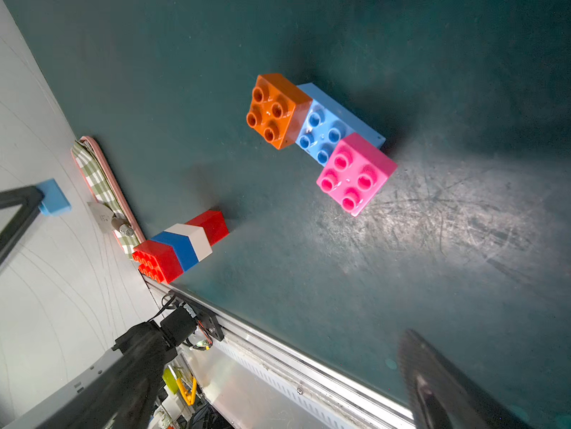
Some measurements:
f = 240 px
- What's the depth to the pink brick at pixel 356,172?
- 0.136 meters
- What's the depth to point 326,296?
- 0.251 meters
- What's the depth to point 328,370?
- 0.301 meters
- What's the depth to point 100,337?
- 0.670 meters
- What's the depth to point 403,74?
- 0.138 meters
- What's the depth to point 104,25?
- 0.299 meters
